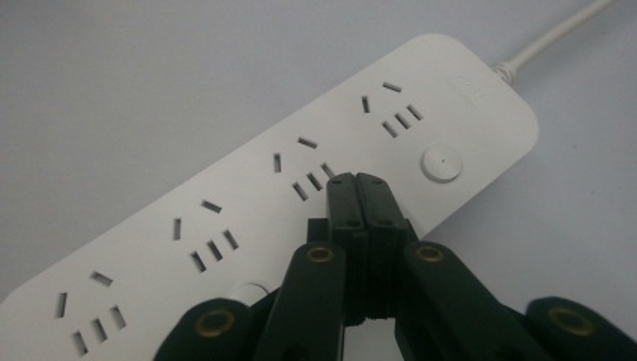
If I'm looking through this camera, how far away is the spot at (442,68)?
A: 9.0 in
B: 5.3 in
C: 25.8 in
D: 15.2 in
B
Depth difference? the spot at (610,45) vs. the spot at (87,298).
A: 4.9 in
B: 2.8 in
B
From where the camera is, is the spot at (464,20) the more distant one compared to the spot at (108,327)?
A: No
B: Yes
B
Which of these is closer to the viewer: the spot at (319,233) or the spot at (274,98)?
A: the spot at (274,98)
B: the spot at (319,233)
B
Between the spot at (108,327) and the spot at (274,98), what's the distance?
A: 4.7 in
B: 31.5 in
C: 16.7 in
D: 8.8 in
A
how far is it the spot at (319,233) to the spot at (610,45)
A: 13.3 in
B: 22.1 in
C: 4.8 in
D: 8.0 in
D
